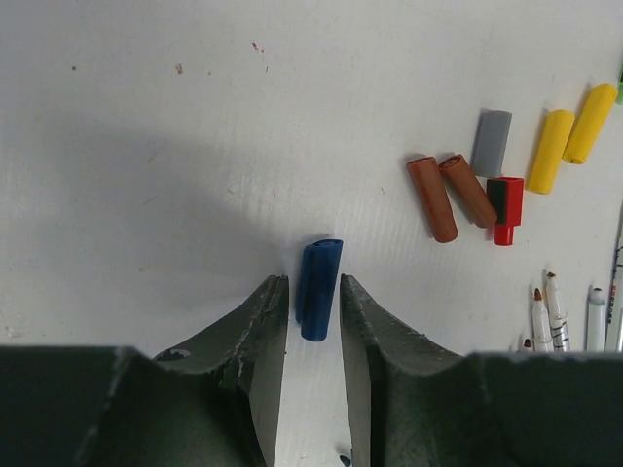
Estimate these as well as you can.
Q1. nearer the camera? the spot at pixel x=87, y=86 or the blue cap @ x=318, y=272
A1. The nearer one is the spot at pixel x=87, y=86.

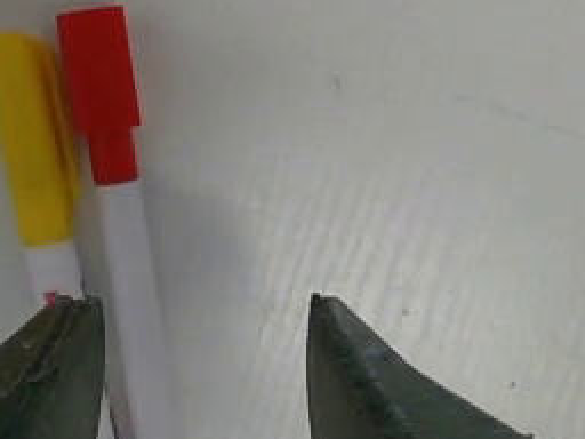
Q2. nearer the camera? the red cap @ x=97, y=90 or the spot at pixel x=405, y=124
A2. The nearer one is the red cap @ x=97, y=90.

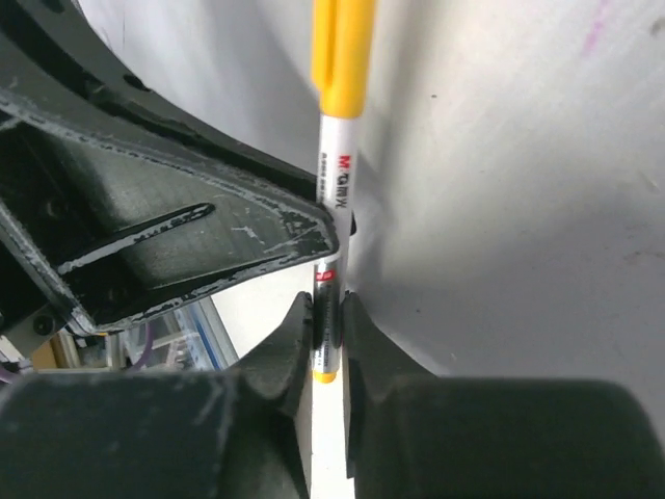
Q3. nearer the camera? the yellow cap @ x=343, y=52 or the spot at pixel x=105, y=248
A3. The nearer one is the yellow cap @ x=343, y=52.

